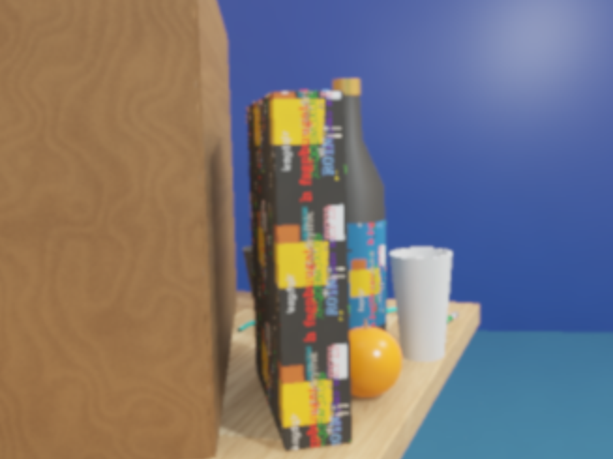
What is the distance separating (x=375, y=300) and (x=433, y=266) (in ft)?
0.231

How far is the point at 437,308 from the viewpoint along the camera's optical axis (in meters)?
0.741

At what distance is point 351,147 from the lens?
0.730m

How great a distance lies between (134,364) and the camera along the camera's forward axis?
1.727ft

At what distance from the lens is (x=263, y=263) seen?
2.047 ft

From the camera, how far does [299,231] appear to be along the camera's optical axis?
0.526m

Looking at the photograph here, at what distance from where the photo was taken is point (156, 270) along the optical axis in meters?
0.519

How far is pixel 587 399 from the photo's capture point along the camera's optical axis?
2.438m

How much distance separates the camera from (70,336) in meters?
0.521

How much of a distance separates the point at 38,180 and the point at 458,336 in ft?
1.742

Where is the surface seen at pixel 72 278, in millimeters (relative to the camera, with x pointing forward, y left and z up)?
(516, 169, -35)

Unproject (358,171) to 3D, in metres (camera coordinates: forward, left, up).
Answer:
(0.723, -0.055, 0.061)

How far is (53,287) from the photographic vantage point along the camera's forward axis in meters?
0.516

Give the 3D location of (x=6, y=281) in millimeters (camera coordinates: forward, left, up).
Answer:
(513, 214, -37)
